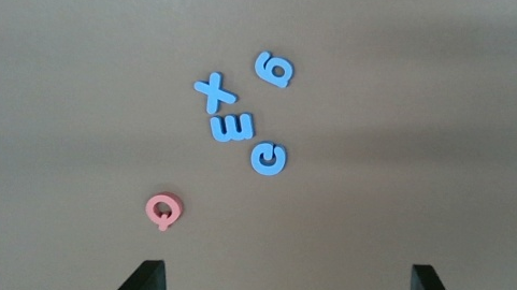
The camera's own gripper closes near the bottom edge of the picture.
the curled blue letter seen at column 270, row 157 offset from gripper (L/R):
Left 32 millimeters.
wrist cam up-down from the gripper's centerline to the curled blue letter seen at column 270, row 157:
Up 14 millimeters.
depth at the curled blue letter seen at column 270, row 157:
387 millimeters.
